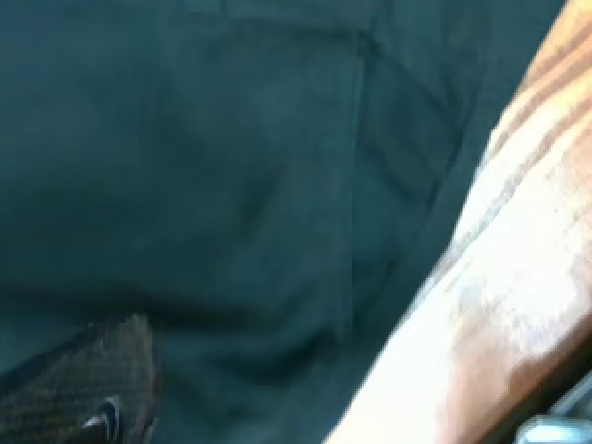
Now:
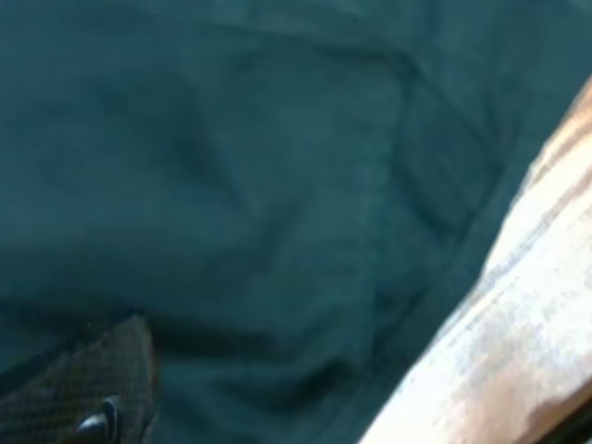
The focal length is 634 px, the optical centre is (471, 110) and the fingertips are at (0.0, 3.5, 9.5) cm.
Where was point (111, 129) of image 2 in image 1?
[96, 115]
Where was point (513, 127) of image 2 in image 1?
[470, 97]
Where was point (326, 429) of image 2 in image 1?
[315, 398]
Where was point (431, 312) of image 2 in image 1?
[407, 278]
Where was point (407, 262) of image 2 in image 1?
[380, 230]
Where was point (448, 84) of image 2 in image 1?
[408, 59]
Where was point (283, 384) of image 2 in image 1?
[270, 356]
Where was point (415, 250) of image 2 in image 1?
[387, 218]
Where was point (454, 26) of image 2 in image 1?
[409, 4]
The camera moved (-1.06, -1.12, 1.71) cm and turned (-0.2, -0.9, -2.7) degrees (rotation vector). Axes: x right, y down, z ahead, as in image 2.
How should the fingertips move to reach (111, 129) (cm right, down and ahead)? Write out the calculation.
In image 1: (96, 115)
Lens distortion: small
Corrected for the turn = (96, 115) rotated by (0.2, 0.9, 2.7) degrees = (110, 95)
Shift in y = 95 − 129 = -34 px
Pixels from centre = 95 − 110 = -15 px
Depth = (focal length × move down − pixels from centre × move ahead) ÷ shift = (634 × (-1.12) − (-15) × 1.71) ÷ (-34) = (-710.08 − (-25.65)) ÷ (-34) = -684.43 ÷ (-34) = 20.1 cm
Right of the camera = (x − centre x) × depth ÷ focal length = (111 − 471) × 20.1 ÷ 634 = -11.4 cm
Down from the camera = (y − centre y) × depth ÷ focal length = (129 − 110) × 20.1 ÷ 634 = 0.6 cm
Offset = (right, down, depth) − fingertips = (-11.4, 0.6, 20.1) − (0.0, 3.5, 9.5) = (-11.4, -2.9, 10.6) cm
Is that point where the fingertips would close? no
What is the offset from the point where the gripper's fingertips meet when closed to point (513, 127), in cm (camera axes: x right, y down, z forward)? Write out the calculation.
In image 1: (470, 97)
Lens distortion: small
Corrected for the turn = (470, 97) rotated by (0.2, 0.9, 2.7) degrees = (481, 95)
Shift in x = 481 − 513 = -32 px
Pixels from centre = 481 − 471 = 10 px
Depth = (focal length × move right − pixels from centre × move ahead) ÷ shift = (634 × (-1.06) − 10 × 1.71) ÷ (-32) = (-672.04 − 17.1) ÷ (-32) = -689.14 ÷ (-32) = 21.5 cm
Right of the camera = (x − centre x) × depth ÷ focal length = (513 − 471) × 21.5 ÷ 634 = 1.4 cm
Down from the camera = (y − centre y) × depth ÷ focal length = (127 − 110) × 21.5 ÷ 634 = 0.6 cm
Offset = (right, down, depth) − fingertips = (1.4, 0.6, 21.5) − (0.0, 3.5, 9.5) = (1.4, -2.9, 12.0) cm
Is that point where the fingertips would close? no
